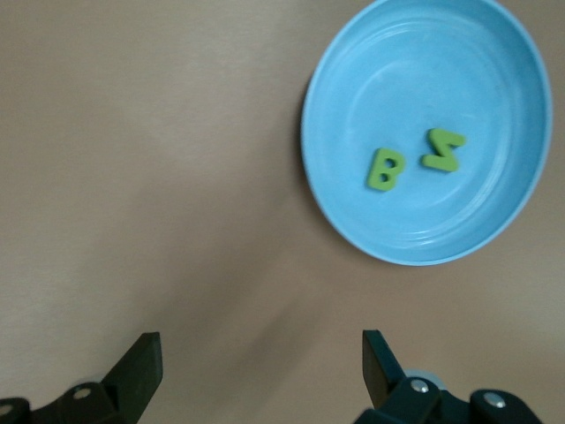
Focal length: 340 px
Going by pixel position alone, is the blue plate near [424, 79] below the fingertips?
no
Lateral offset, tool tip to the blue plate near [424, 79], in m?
right 0.119 metres
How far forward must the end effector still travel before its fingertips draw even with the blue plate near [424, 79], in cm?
11.3 centimetres
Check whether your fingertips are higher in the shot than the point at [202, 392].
yes
